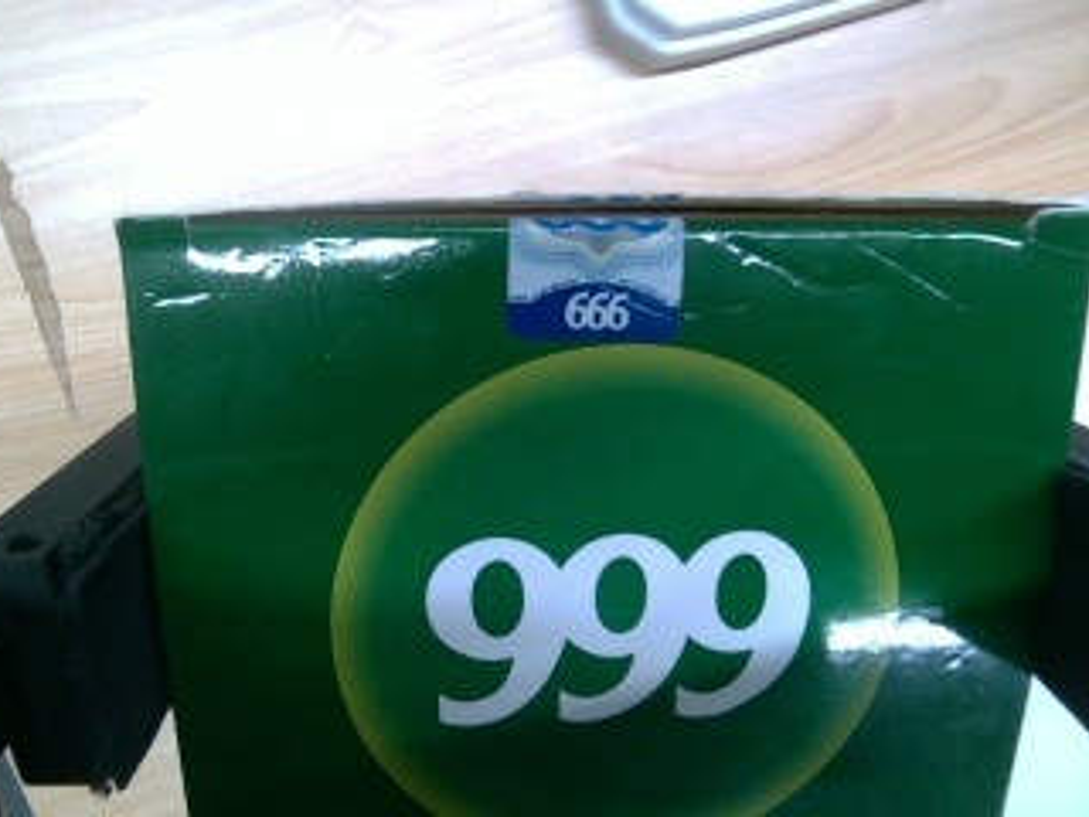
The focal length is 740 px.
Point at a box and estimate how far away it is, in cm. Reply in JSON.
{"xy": [604, 461], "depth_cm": 6.7}
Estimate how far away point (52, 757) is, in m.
0.066
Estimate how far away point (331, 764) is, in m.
0.073
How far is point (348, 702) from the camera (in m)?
0.071
